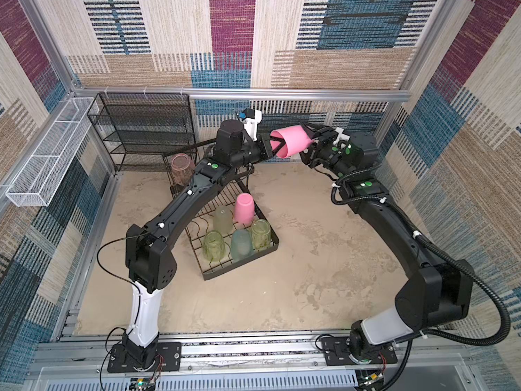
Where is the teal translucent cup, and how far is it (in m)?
(241, 242), 0.855 m
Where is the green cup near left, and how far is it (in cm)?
(214, 246), 88.6 cm
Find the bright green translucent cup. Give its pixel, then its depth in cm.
(260, 232), 89.3 cm
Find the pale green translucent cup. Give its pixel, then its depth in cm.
(223, 215), 92.7 cm
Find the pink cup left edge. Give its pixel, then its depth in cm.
(245, 202), 94.5 cm
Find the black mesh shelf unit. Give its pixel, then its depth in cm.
(133, 128), 111.4 cm
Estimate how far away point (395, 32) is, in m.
0.84
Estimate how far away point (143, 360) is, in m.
0.66
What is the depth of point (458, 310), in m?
0.45
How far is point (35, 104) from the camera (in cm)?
78.2
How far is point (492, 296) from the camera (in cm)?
38.4
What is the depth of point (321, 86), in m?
0.98
